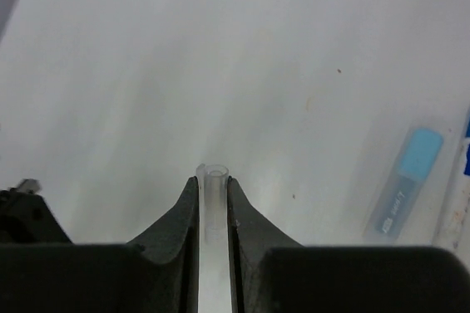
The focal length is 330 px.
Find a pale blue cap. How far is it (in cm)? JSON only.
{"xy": [421, 153], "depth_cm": 28.3}
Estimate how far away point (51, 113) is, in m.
0.472
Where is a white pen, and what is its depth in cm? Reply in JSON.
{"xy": [462, 178], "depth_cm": 27.1}
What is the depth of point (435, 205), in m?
0.285
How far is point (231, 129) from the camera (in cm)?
36.6
